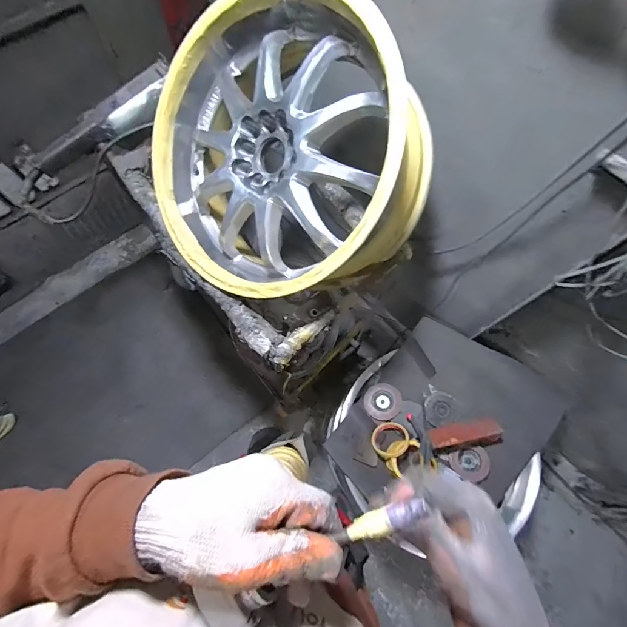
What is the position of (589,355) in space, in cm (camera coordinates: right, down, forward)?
(65.4, 10.0, 81.3)

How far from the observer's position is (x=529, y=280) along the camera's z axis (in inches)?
28.95

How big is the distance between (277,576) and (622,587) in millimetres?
1433

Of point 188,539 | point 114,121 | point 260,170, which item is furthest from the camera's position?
point 114,121

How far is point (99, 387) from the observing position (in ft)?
4.10

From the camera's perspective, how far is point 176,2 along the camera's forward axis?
51.01 inches

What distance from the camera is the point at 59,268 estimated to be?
1382mm

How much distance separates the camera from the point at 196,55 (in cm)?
58.6

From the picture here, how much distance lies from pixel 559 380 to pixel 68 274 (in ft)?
5.66

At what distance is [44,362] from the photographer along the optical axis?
124.2cm

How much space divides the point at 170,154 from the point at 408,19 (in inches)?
19.25

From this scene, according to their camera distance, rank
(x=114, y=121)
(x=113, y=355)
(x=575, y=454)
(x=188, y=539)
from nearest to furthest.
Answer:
1. (x=188, y=539)
2. (x=114, y=121)
3. (x=575, y=454)
4. (x=113, y=355)

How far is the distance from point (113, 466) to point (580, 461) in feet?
4.16

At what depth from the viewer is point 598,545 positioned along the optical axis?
42.35 inches

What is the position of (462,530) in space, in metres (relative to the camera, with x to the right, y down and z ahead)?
(0.110, 0.161, 0.254)

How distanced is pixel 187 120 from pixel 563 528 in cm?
158.1

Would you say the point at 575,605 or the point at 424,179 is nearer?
the point at 424,179

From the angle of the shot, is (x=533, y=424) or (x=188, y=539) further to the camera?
(x=533, y=424)

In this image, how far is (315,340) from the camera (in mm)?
1014

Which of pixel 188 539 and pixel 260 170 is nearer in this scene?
pixel 188 539

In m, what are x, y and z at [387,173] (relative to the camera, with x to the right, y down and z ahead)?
(0.096, -0.183, 0.448)

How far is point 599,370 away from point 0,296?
1.94 m

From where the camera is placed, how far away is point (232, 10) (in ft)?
1.74
